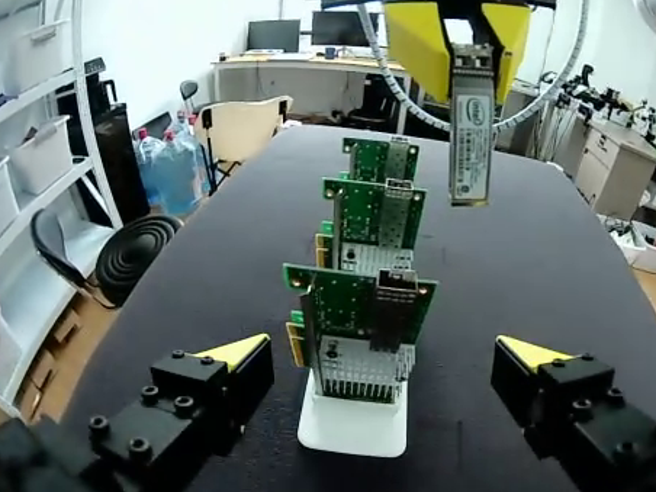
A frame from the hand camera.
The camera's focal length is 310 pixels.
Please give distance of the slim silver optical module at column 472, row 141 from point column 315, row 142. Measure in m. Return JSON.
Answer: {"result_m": 0.560}
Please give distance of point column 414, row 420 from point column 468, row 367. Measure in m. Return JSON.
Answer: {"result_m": 0.071}
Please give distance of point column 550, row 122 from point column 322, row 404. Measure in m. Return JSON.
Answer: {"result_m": 2.755}
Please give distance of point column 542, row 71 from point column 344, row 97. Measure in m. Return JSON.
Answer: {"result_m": 2.009}
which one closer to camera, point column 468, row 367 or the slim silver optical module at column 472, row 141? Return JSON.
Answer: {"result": "slim silver optical module at column 472, row 141"}
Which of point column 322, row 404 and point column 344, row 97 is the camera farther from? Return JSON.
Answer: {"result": "point column 344, row 97"}
